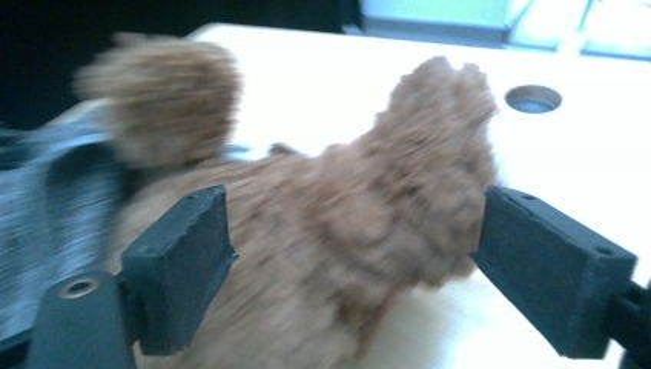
How far does the camera sit from pixel <71, 289> in centimetres? Leave out the unit. Answer: 6.0
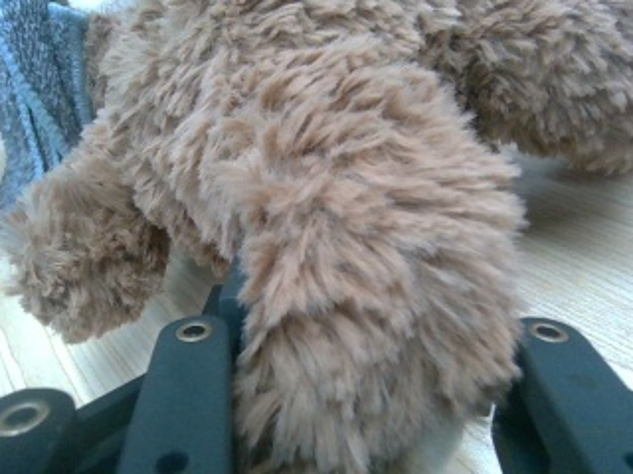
How far does the camera sit from pixel <153, 277> in centimetres? Leave out the unit. Answer: 14.8
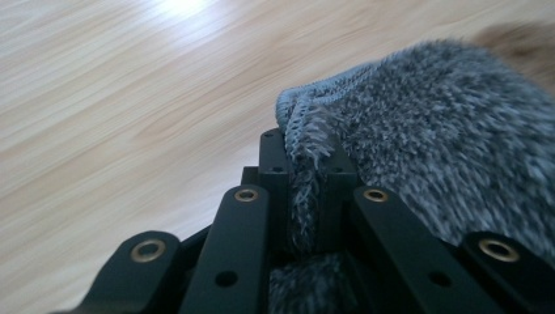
How far does the camera sit from pixel <66, 289> in centimetres? Leave out the unit. Answer: 17.4
